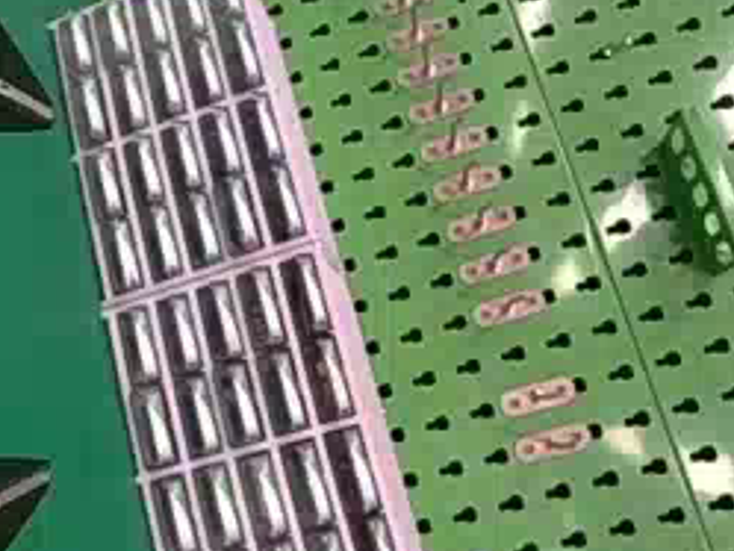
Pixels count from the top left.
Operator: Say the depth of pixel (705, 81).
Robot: 72.9 cm
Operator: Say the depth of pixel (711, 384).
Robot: 67.0 cm
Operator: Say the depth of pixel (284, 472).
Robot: 55.7 cm
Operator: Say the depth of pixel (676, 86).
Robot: 73.2 cm
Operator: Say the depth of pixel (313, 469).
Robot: 55.5 cm
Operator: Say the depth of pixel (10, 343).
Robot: 45.9 cm
